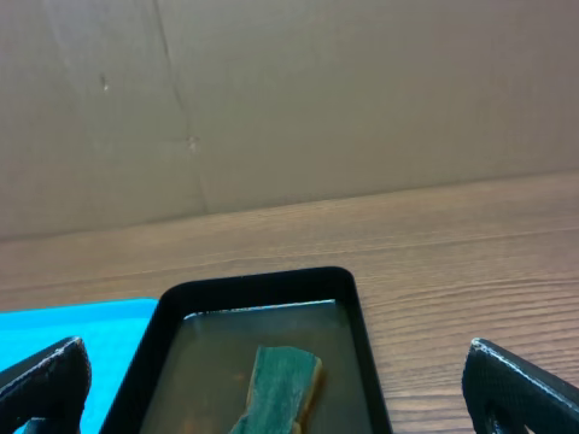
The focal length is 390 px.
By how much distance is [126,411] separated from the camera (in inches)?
11.20

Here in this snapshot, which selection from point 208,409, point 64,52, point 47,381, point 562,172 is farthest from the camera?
point 562,172

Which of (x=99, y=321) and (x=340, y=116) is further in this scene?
(x=340, y=116)

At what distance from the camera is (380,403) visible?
0.26m

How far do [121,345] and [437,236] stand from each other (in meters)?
0.38

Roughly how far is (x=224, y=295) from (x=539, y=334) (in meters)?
0.28

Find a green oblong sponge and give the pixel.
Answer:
(278, 380)

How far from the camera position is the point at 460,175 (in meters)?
0.62

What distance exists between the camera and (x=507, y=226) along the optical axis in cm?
49.1

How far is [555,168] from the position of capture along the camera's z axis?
62.1cm

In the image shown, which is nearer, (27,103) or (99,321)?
(99,321)

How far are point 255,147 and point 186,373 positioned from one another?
0.36 meters

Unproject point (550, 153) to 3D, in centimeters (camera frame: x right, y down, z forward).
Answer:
(39.9, -9.7, 61.0)

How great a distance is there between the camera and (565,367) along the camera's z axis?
0.30m

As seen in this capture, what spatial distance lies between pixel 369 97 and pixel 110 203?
1.459 feet

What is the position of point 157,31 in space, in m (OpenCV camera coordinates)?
(-0.180, -0.252, 0.522)

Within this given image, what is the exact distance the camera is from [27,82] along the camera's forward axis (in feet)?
1.79

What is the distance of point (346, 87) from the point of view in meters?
0.56
